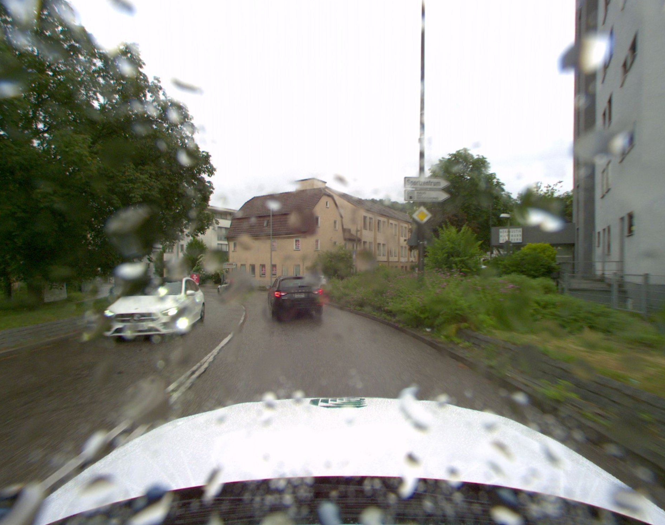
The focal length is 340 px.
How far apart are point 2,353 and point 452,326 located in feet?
28.8

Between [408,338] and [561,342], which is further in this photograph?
[408,338]

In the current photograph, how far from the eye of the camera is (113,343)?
8070mm

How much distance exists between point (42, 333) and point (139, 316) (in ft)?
7.17

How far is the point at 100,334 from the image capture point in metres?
9.31

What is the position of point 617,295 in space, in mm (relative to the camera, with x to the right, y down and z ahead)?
(8159, 937, 9803)

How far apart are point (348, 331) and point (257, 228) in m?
37.2

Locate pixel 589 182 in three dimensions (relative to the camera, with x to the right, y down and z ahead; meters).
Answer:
(14.12, -4.35, 18.92)

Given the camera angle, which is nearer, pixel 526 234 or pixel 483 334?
pixel 483 334

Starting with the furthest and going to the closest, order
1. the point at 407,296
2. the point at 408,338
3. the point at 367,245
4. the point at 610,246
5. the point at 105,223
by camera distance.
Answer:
the point at 367,245
the point at 105,223
the point at 610,246
the point at 407,296
the point at 408,338

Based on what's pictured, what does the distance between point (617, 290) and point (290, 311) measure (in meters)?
11.0

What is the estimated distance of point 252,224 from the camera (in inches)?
1755

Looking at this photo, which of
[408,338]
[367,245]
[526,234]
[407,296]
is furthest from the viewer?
[367,245]

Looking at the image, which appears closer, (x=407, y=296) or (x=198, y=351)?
(x=198, y=351)

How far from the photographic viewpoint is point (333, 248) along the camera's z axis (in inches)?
1721

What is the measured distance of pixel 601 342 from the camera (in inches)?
193

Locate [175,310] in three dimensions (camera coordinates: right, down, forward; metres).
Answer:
(-4.10, 1.25, 8.96)

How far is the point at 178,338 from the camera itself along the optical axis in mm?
8629

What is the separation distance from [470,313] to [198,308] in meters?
8.05

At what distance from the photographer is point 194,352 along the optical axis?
6557 mm

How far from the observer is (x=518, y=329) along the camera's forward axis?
20.0 ft

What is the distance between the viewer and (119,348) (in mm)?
8056

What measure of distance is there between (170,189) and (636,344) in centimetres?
1466
